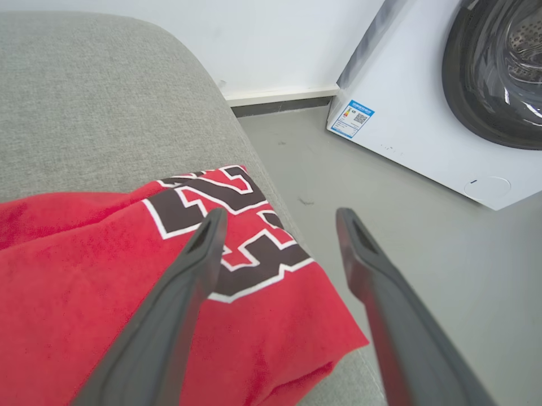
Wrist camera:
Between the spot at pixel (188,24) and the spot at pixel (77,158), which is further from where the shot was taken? spot at pixel (188,24)
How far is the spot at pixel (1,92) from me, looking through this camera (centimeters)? 16.6
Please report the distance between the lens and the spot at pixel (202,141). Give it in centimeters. 20.3
